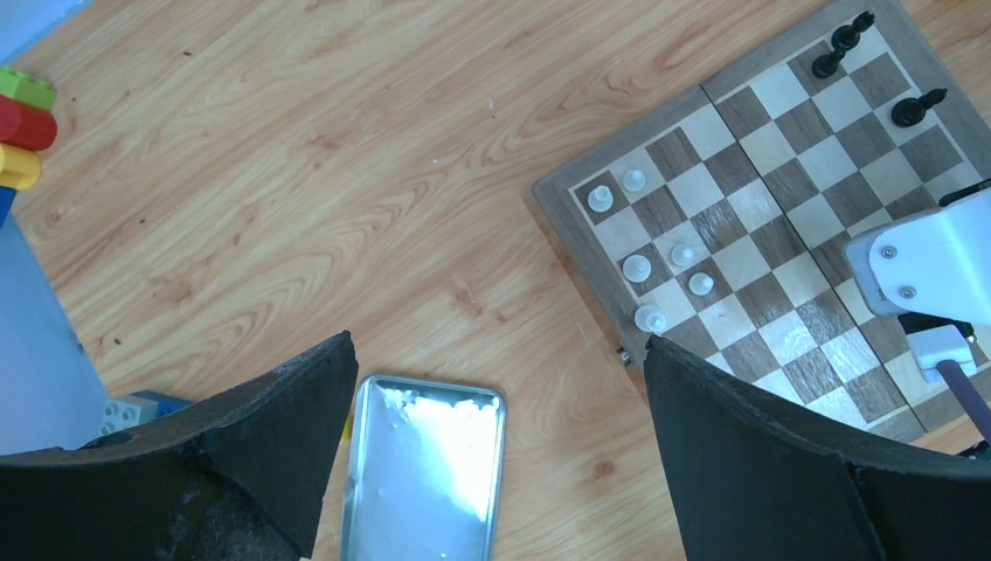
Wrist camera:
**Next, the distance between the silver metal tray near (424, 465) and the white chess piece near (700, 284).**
around 254 millimeters

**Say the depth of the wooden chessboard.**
around 360 millimeters

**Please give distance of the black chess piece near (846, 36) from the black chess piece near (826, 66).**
around 22 millimeters

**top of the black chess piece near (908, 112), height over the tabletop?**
around 57 millimeters

